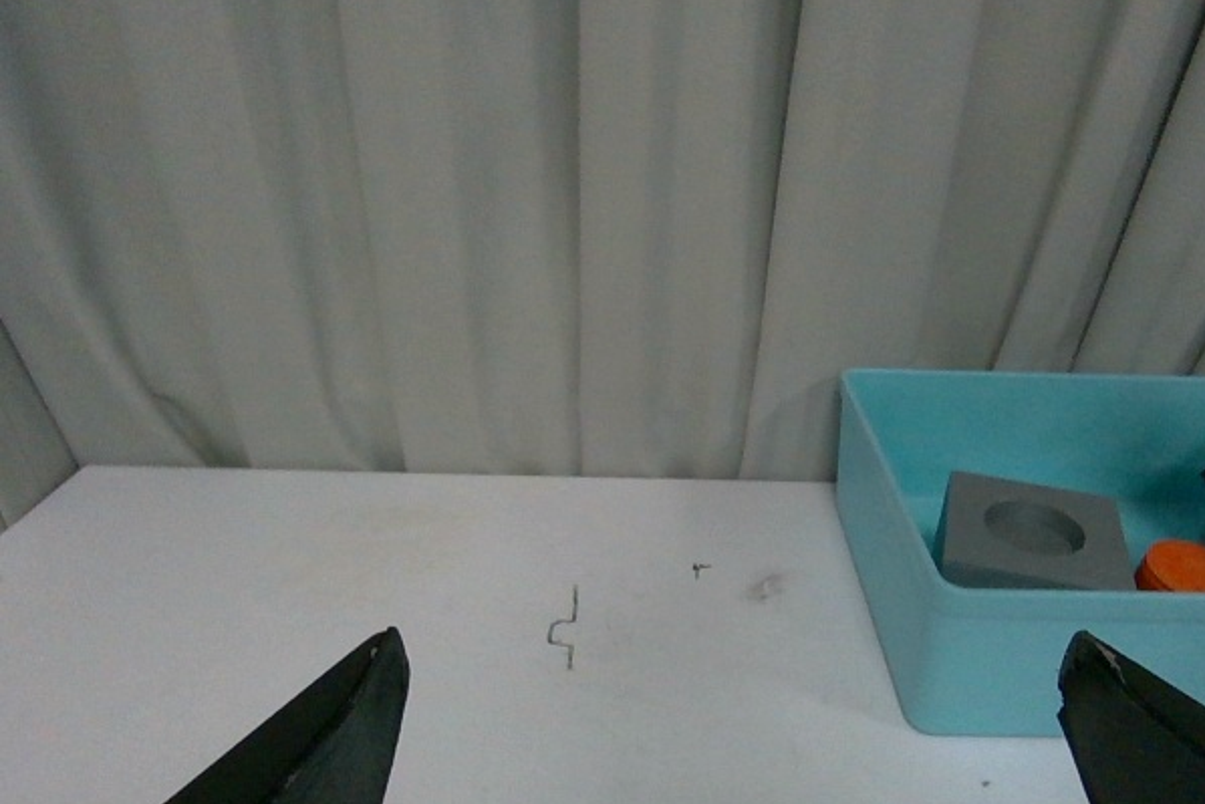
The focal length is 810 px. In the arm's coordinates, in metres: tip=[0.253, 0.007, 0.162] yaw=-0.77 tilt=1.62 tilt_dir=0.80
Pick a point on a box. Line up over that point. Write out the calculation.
Box: at (946, 643)
Going straight down, the gripper lands: below the image
Offset right in the image ≈ 0.138 m
Offset up in the image ≈ 0.212 m
Image right, in the arm's axes = (cos(yaw), sin(yaw)) = (cos(-0.77), sin(-0.77)) = (0.718, -0.696)
Image up, in the arm's axes = (-sin(yaw), cos(yaw)) = (0.696, 0.718)
Move = offset right × image right + offset up × image up = 0.138 × (0.718, -0.696) + 0.212 × (0.696, 0.718) = (0.247, 0.056) m
New position = tip + move = (0.253, 0.007) + (0.247, 0.056) = (0.500, 0.063) m
Length of the move = √(0.247² + 0.056²) = 0.253 m
Lined up already (within 0.02 m)? 0.253 ≥ 0.02, so no
